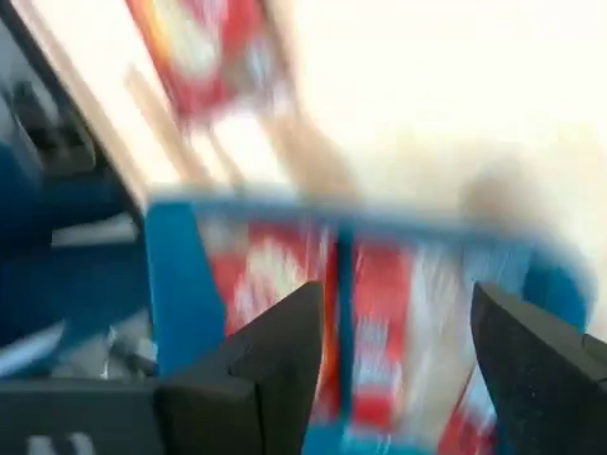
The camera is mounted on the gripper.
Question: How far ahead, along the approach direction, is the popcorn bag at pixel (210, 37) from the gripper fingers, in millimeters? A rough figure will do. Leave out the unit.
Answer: 218

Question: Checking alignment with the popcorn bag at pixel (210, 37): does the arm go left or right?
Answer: left

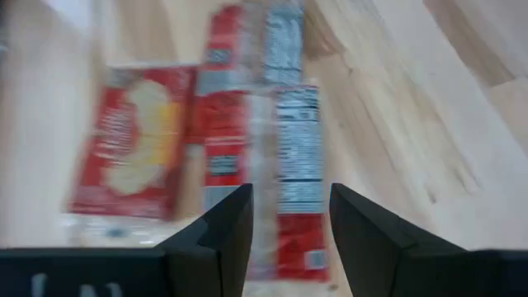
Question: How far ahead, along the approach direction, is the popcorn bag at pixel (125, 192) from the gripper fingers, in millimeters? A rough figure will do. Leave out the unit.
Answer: 120

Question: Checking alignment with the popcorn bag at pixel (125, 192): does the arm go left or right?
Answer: left

